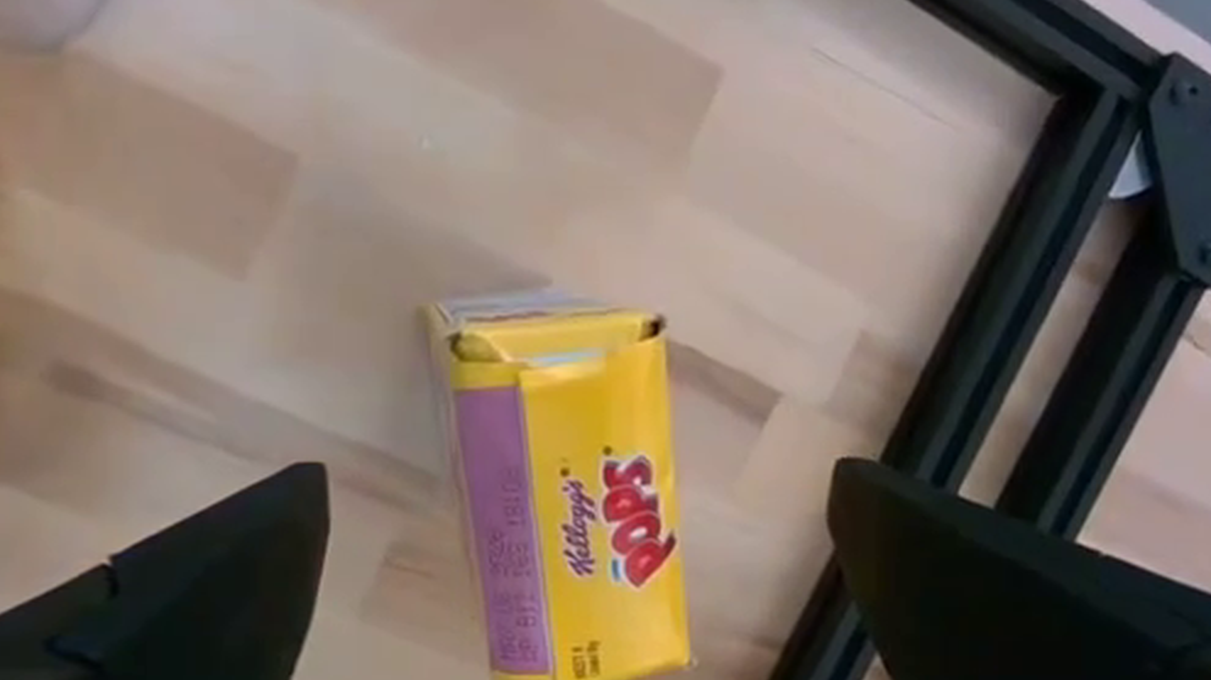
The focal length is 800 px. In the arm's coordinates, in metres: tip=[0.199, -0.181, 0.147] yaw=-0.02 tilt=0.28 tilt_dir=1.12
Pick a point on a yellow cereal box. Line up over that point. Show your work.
Yellow cereal box: at (546, 358)
Where the gripper would land: (561, 459)
Error right in the picture ≈ -0.003 m
Error up in the picture ≈ 0.018 m
Picture right, in the arm's axes = (cos(yaw), sin(yaw)) = (cos(-0.02), sin(-0.02)) = (1.000, -0.020)
Picture up, in the arm's axes = (-sin(yaw), cos(yaw)) = (0.020, 1.000)
Move = error right × picture right + error up × picture up = -0.003 × (1.000, -0.020) + 0.018 × (0.020, 1.000) = (-0.003, 0.018) m
Target = tip + move = (0.199, -0.181) + (-0.003, 0.018) = (0.196, -0.163) m
Length of the move = √((-0.003)² + 0.018²) = 0.018 m
Lined up before the move (within 0.02 m)? 0.018 < 0.02, so yes
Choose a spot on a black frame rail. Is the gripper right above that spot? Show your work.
Black frame rail: at (1133, 91)
Where the gripper would land: (561, 459)
Error right in the picture ≈ 0.216 m
Error up in the picture ≈ 0.098 m
Picture right, in the arm's axes = (cos(yaw), sin(yaw)) = (cos(-0.02), sin(-0.02)) = (1.000, -0.020)
Picture up, in the arm's axes = (-sin(yaw), cos(yaw)) = (0.020, 1.000)
Move = error right × picture right + error up × picture up = 0.216 × (1.000, -0.020) + 0.098 × (0.020, 1.000) = (0.218, 0.094) m
Target = tip + move = (0.199, -0.181) + (0.218, 0.094) = (0.417, -0.087) m
Length of the move = √(0.218² + 0.094²) = 0.237 m
Lined up (within 0.02 m)? 0.237 ≥ 0.02, so no
